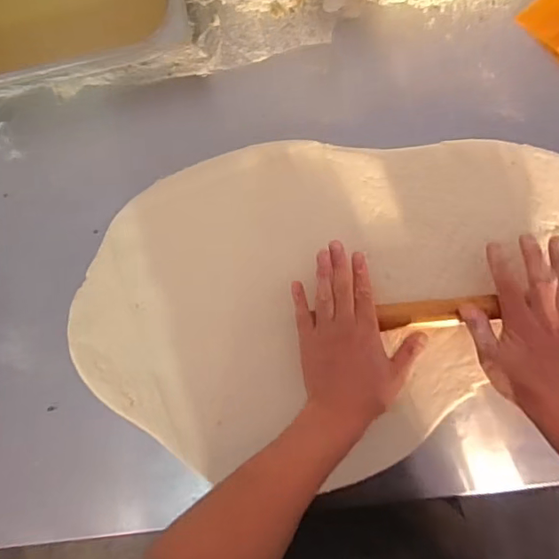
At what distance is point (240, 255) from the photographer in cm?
64.0

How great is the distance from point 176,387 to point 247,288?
0.490 ft

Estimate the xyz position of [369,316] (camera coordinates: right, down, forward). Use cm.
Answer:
(9.2, 3.7, 57.9)

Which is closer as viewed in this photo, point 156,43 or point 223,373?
point 156,43

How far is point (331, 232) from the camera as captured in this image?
0.625 m

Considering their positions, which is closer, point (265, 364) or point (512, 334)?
point (512, 334)

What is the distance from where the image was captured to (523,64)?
1.977ft

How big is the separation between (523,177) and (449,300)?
0.541 feet

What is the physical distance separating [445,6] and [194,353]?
510mm

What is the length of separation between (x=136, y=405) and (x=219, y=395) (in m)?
0.103

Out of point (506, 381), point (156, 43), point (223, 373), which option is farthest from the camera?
point (223, 373)

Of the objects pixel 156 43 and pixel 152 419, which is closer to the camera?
pixel 156 43

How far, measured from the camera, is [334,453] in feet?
1.752

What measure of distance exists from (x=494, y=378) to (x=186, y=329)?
349mm

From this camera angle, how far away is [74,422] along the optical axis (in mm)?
636

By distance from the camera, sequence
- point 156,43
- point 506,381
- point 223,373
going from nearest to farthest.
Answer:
point 156,43 → point 506,381 → point 223,373

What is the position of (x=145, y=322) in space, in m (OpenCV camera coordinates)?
(-0.171, 0.052, 0.626)

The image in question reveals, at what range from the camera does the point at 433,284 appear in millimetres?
623

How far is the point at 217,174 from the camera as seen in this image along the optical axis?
2.010ft

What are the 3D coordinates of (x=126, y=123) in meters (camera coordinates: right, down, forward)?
(-0.204, -0.205, 0.633)

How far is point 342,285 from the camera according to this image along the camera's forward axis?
57.6cm

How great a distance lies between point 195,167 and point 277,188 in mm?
103

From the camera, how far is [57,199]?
24.71 inches
